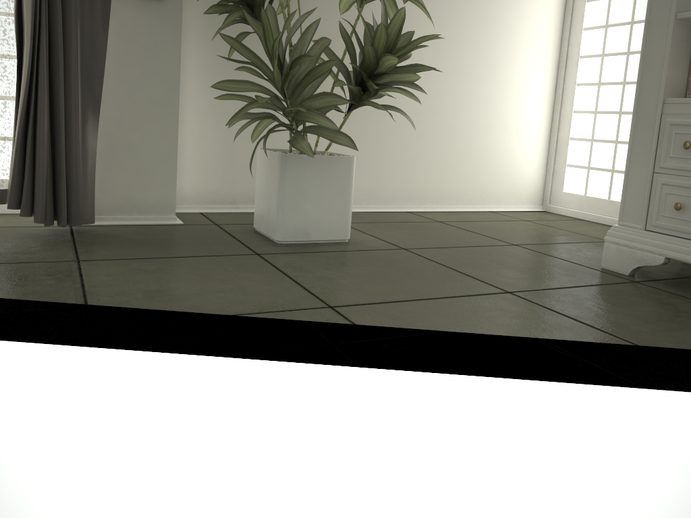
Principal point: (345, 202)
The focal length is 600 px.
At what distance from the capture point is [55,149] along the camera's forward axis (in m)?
2.12

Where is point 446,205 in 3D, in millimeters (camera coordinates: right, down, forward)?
(613, 16, 3618)

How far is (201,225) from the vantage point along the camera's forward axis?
2.59 m

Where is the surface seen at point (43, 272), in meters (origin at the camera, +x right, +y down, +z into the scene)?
(-0.87, 0.20, 1.71)

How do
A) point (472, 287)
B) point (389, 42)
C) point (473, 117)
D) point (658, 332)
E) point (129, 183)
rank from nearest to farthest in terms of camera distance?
point (658, 332) → point (472, 287) → point (389, 42) → point (129, 183) → point (473, 117)

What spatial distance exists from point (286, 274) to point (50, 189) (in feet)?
3.09

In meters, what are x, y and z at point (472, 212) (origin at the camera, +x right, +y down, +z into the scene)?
(0.78, 0.06, 3.63)

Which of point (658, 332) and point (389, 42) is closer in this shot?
point (658, 332)

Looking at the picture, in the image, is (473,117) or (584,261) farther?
(473,117)

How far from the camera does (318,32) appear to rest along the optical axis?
3.09m

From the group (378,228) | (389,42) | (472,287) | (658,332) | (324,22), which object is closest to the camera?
(658,332)

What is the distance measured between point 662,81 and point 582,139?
5.33 feet

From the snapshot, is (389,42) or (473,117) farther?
(473,117)

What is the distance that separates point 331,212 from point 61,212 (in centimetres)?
100

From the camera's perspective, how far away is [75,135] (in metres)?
2.17

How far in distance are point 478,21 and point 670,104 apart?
163 cm

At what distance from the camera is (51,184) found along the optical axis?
83.8 inches

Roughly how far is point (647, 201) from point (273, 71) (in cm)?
143

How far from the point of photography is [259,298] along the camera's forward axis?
1611mm

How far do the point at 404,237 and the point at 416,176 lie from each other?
0.91 metres

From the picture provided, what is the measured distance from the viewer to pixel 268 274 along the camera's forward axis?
1.86 metres

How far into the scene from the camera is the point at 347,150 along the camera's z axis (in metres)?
3.26

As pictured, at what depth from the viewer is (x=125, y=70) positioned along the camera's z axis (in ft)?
7.96
